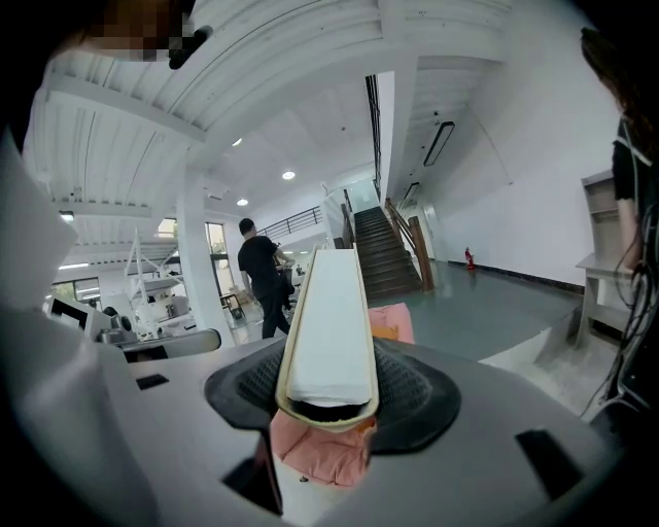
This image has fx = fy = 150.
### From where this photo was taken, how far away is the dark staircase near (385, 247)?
It's 393.7 cm away.

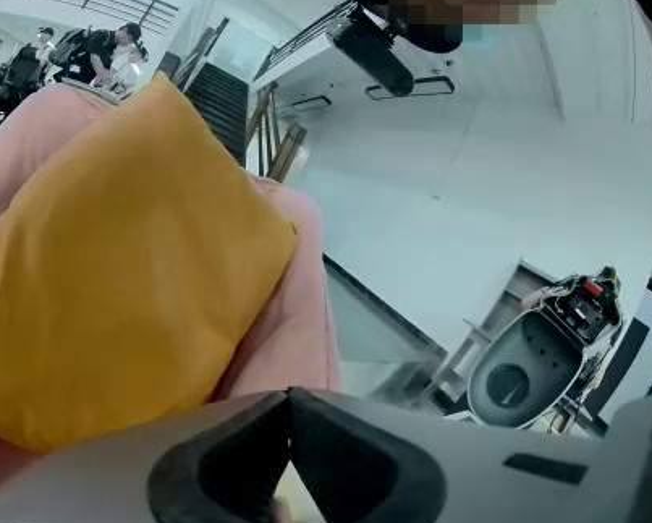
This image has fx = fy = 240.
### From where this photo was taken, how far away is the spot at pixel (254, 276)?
It's 35.1 cm away.

